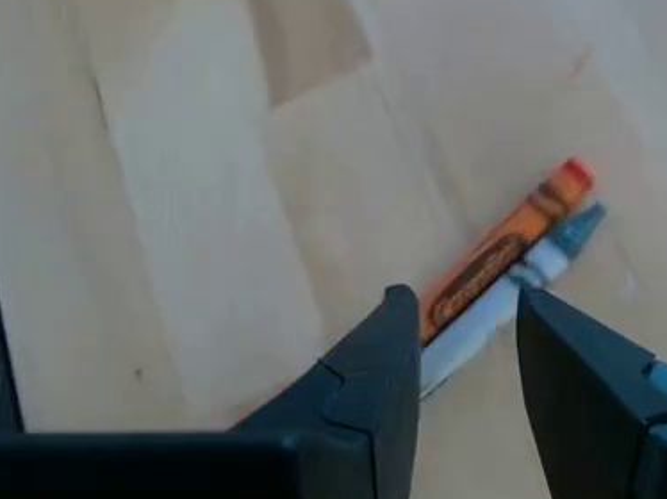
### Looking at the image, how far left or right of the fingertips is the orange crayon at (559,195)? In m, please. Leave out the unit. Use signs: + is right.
0.020

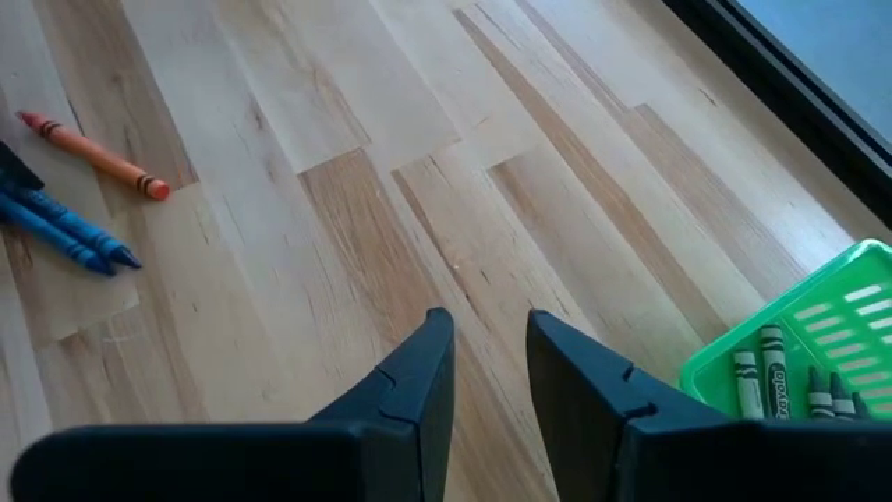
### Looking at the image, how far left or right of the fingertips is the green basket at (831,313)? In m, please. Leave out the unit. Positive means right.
0.162

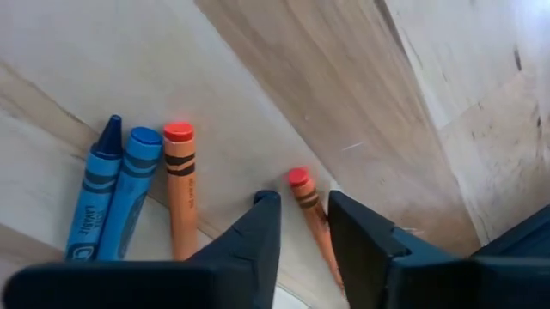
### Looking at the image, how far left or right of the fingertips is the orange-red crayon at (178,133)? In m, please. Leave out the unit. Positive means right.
-0.039

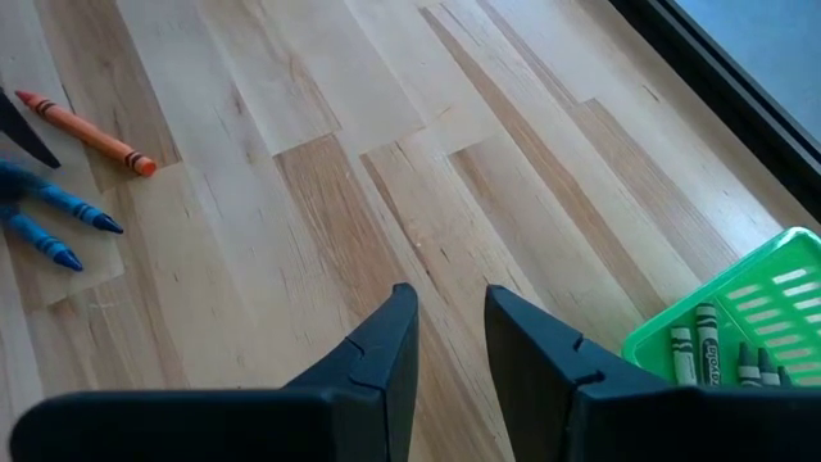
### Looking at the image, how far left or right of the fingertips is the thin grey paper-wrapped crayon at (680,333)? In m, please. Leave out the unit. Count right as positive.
0.124

